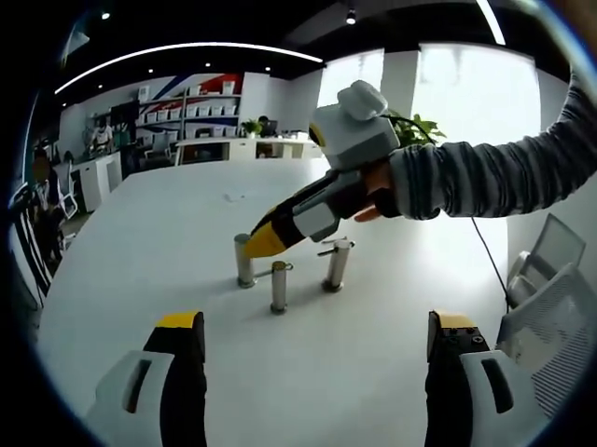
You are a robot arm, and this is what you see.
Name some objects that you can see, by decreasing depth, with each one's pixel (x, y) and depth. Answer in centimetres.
- white storage bin: [217, 131]; 424.1 cm
- white storage bin: [228, 86]; 382.3 cm
- white storage bin: [203, 111]; 379.5 cm
- green potted plant: [252, 128]; 294.9 cm
- white desk: [234, 148]; 260.2 cm
- green potted plant: [409, 133]; 72.6 cm
- silver metal cylinder: [333, 282]; 24.0 cm
- silver metal cylinder: [245, 278]; 22.4 cm
- silver metal cylinder: [278, 305]; 19.7 cm

